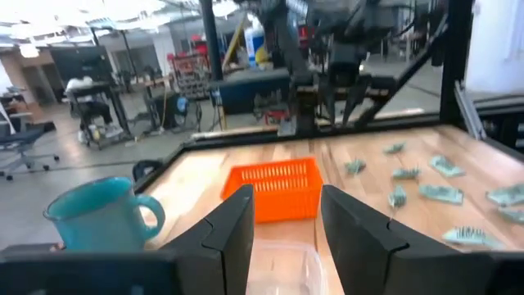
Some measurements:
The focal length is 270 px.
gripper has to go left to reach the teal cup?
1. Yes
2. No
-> 1
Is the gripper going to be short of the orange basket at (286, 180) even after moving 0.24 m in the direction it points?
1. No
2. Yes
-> 2
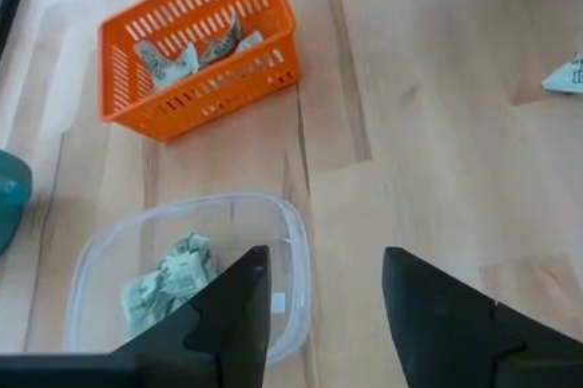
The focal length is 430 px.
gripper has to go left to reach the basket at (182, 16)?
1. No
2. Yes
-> 2
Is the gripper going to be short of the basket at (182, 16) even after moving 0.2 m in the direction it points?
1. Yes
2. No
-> 1
